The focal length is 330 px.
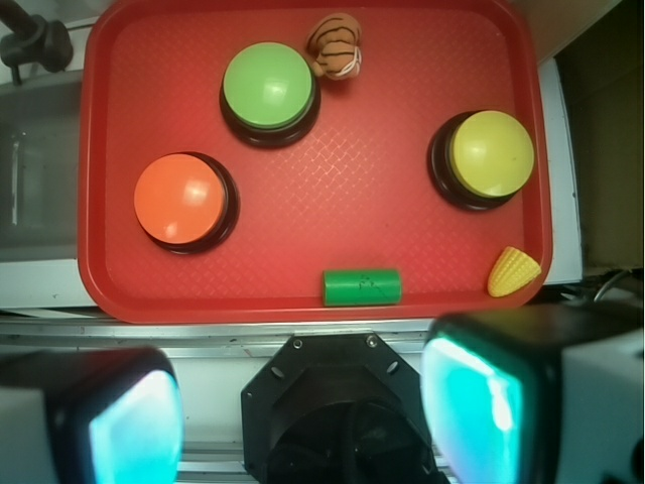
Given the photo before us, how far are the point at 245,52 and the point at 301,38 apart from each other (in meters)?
0.07

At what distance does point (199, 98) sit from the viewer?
28.9 cm

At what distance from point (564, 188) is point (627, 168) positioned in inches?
2.09

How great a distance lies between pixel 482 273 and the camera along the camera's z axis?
0.29m

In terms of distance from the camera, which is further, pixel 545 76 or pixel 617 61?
pixel 545 76

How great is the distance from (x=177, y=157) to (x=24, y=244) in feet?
0.59

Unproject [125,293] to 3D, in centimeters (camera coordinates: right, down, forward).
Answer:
(-15.6, 4.1, 28.2)

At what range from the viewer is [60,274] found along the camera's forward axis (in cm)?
28.8

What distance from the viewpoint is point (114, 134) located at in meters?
0.29

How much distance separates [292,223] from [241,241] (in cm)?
4.7

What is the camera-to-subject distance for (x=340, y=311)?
0.885 feet

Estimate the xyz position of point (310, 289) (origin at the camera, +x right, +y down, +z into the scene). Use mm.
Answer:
(4, 37, 286)

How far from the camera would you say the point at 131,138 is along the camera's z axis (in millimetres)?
286

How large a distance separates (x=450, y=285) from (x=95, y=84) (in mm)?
358

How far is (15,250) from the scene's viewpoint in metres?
0.29

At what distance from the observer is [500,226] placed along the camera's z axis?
11.43 inches

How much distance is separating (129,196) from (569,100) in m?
0.42

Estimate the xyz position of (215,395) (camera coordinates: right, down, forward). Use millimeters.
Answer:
(-78, 127, 279)

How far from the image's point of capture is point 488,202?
0.888 feet
